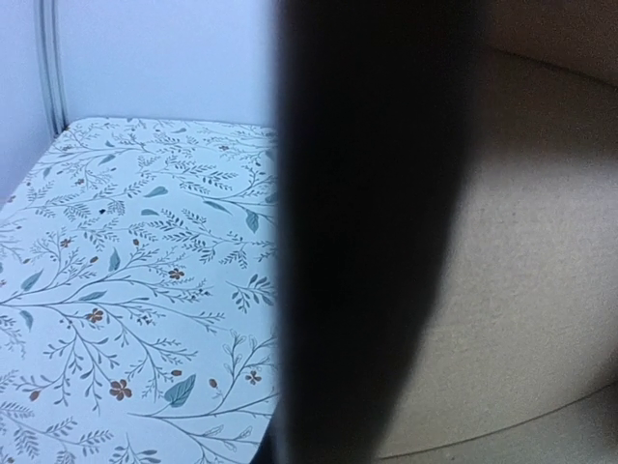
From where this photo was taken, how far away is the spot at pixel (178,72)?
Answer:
~47.9 centimetres
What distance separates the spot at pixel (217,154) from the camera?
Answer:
~47.3 centimetres
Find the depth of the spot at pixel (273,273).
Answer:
~33.2 centimetres
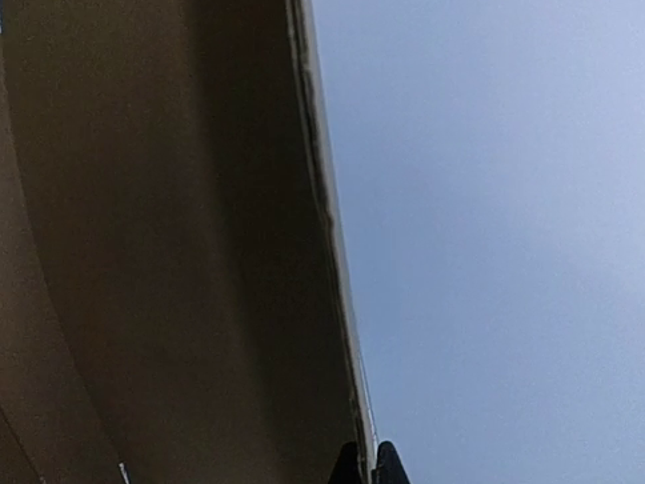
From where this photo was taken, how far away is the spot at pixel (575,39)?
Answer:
~44.2 centimetres
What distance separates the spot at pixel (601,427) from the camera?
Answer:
~54.6 centimetres
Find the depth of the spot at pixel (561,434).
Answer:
~57.6 centimetres
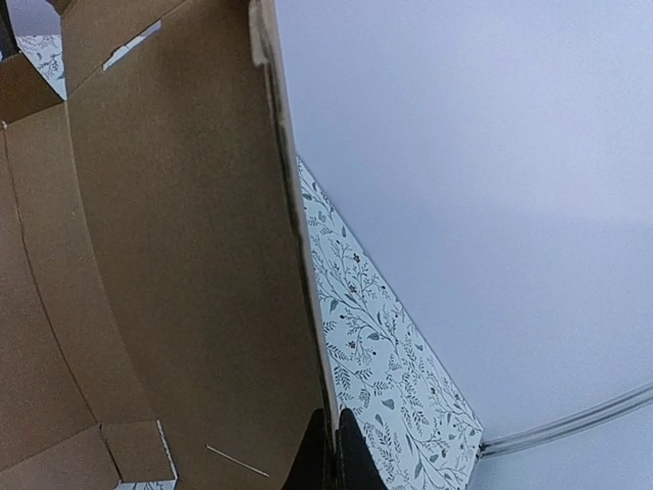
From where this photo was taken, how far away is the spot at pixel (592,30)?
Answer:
~36.0 centimetres
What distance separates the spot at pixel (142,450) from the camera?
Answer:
~22.2 centimetres
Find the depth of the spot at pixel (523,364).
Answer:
~58.1 centimetres
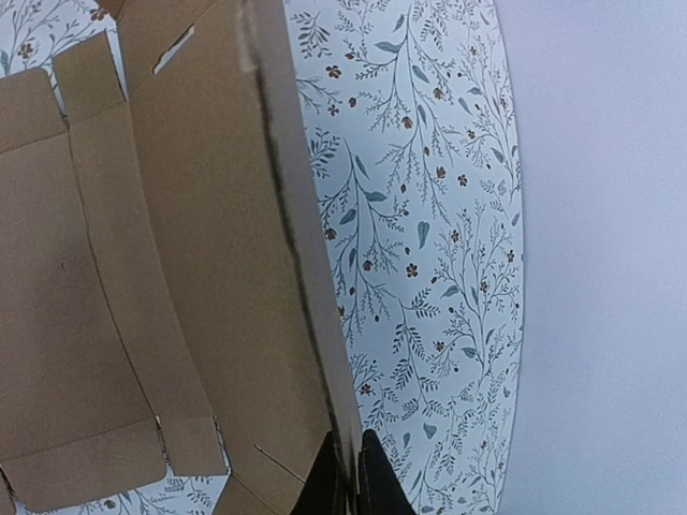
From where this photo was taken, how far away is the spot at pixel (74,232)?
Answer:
~23.9 centimetres
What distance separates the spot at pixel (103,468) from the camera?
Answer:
~24.1 centimetres
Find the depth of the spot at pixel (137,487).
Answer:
~24.9 centimetres
